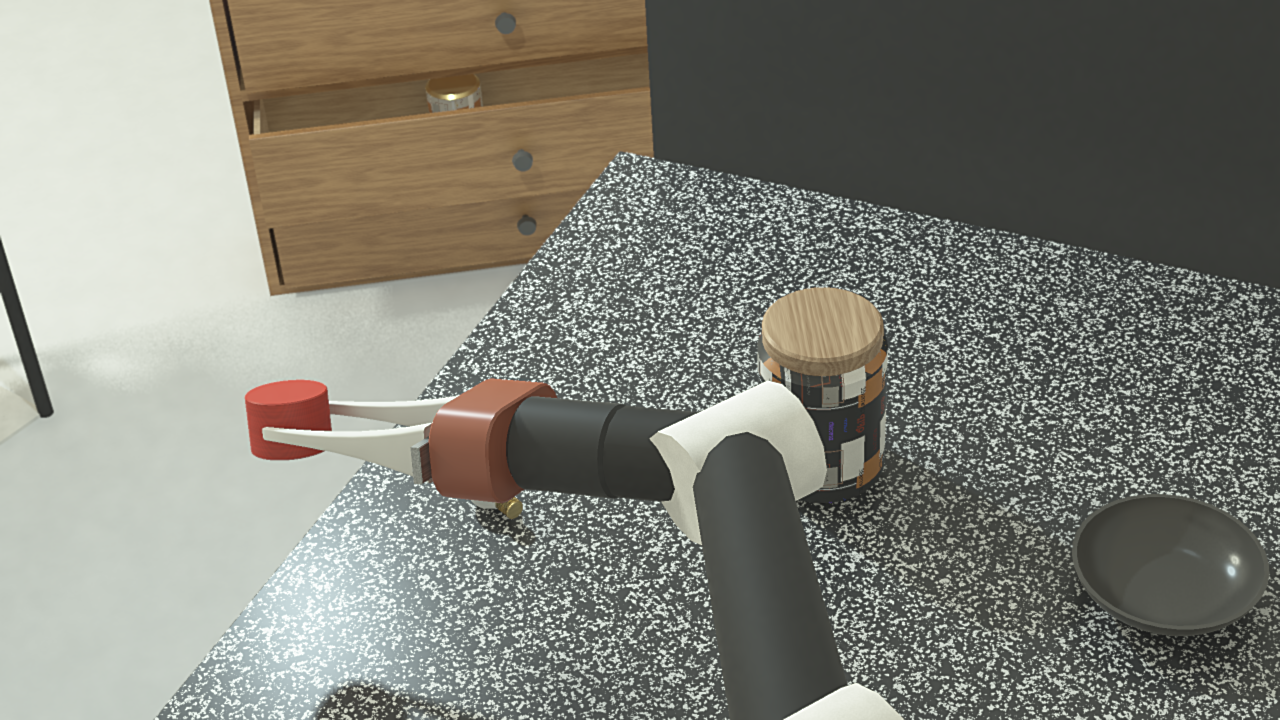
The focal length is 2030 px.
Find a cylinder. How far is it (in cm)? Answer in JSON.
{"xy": [286, 413], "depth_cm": 122.7}
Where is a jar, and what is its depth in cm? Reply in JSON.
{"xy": [832, 380], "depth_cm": 129.5}
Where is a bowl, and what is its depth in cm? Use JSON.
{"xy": [1170, 564], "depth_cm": 130.0}
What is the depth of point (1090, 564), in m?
1.29
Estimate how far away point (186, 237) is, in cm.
300.2
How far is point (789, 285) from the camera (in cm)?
155.8
